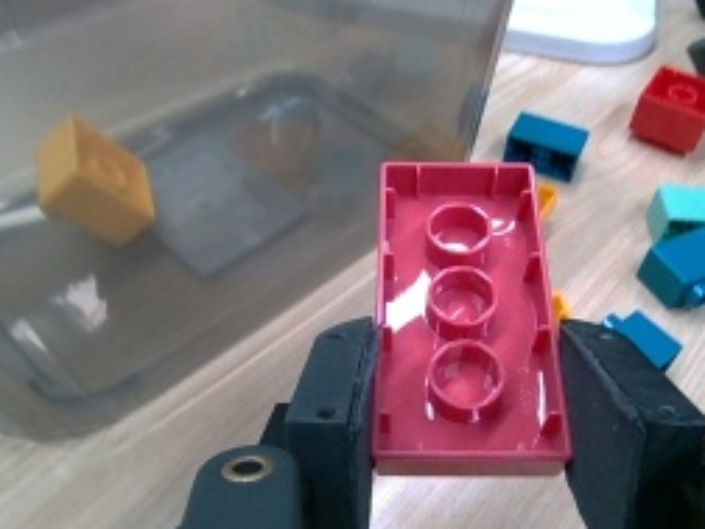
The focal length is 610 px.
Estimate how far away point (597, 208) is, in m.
0.25
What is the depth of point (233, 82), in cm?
13.0
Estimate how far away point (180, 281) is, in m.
0.16
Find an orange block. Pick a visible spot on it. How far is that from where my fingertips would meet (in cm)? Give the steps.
Where the fingertips would meet: pixel (465, 376), depth: about 11.4 cm
Orange block: pixel (93, 180), depth: about 12.0 cm
Forward = object depth - fingertip depth = 12.0 - 11.4 = 0.6 cm
Right of the fingertips: about -7.3 cm
Down from the fingertips: about -3.8 cm
Straight-line distance = sqrt(forward^2 + right^2 + down^2) = sqrt(0.6^2 + (-7.3)^2 + (-3.8)^2) = 8.3 cm
